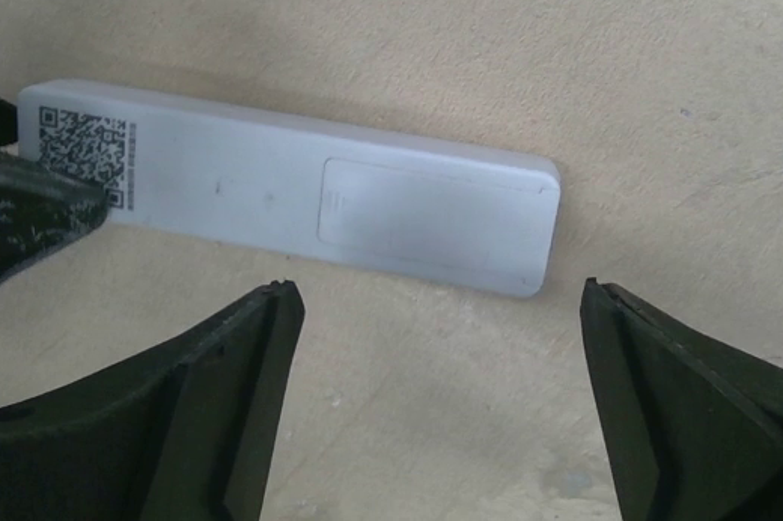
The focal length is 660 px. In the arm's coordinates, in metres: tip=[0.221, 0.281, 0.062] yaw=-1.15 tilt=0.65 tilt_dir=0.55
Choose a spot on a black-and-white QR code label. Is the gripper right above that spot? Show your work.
Black-and-white QR code label: pixel (86, 142)
Spot straight below the gripper: (449, 252)
Offset right in the picture ≈ -0.099 m
Offset up in the picture ≈ 0.029 m
Picture right, in the arm's axes = (cos(yaw), sin(yaw)) = (cos(-1.15), sin(-1.15)) = (0.408, -0.913)
Picture up, in the arm's axes = (-sin(yaw), cos(yaw)) = (0.913, 0.408)
Move = offset right × picture right + offset up × picture up = -0.099 × (0.408, -0.913) + 0.029 × (0.913, 0.408) = (-0.014, 0.102) m
Target = tip + move = (0.221, 0.281) + (-0.014, 0.102) = (0.207, 0.383) m
Length of the move = √((-0.014)² + 0.102²) = 0.103 m
Lined up (within 0.02 m)? 0.103 ≥ 0.02, so no
